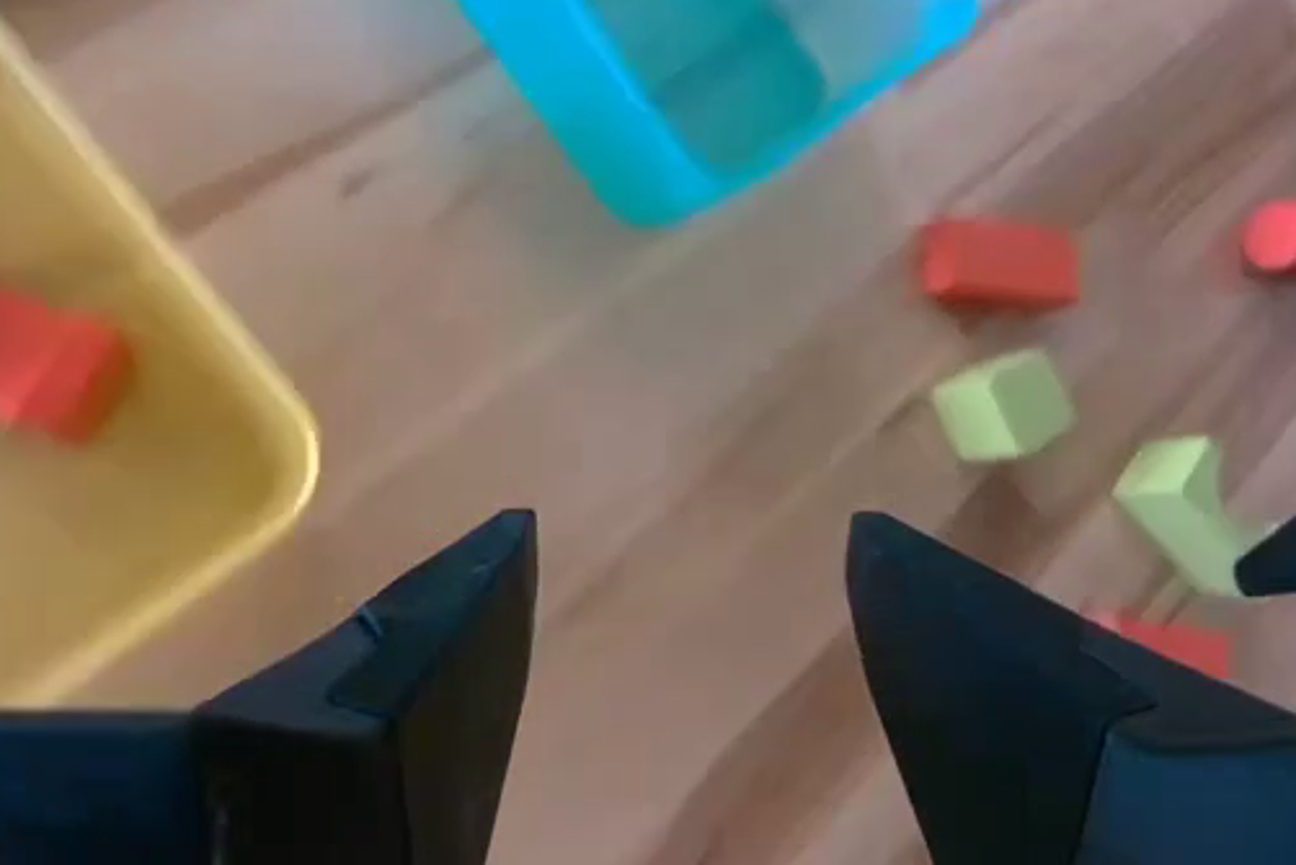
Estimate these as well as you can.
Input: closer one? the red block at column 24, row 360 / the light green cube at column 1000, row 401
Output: red block
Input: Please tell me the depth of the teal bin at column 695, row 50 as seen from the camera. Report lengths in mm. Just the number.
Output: 299
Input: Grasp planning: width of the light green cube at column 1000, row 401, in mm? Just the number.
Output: 42
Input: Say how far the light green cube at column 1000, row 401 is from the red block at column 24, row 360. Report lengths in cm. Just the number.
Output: 28.7
